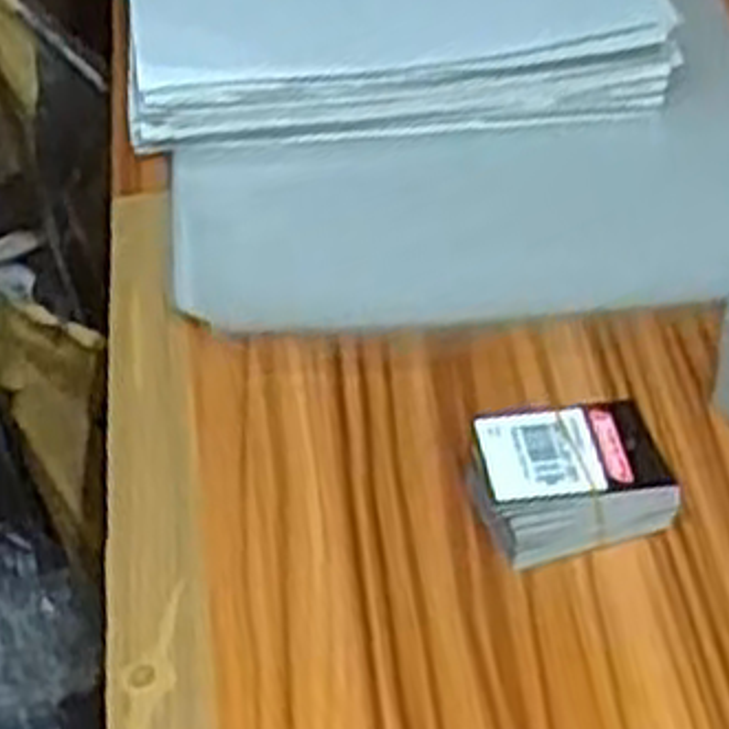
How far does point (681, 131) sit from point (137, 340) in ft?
0.78

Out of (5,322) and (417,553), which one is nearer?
(417,553)

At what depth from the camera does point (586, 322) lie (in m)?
0.54

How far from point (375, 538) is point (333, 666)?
0.163ft

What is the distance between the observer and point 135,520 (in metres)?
0.48

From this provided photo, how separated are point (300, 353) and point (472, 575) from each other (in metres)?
0.11

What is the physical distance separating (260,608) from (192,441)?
0.240ft

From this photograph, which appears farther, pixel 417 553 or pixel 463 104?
pixel 463 104

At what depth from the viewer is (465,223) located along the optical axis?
0.64 m

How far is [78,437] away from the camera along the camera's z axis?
637 mm

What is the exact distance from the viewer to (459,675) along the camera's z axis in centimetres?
43.6

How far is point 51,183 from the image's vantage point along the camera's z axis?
2.728ft

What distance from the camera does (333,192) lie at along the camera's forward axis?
2.076 feet

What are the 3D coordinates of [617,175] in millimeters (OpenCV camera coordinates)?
(98, -72, 633)

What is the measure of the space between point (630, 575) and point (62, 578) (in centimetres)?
29.0

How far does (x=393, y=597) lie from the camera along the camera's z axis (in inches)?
17.97

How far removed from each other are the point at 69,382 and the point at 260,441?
15.1cm

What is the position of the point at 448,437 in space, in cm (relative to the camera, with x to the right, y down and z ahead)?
(2.6, 2.4, 50.0)

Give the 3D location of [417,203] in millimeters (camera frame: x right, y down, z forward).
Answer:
(20, -63, 634)

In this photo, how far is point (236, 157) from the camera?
0.62 metres
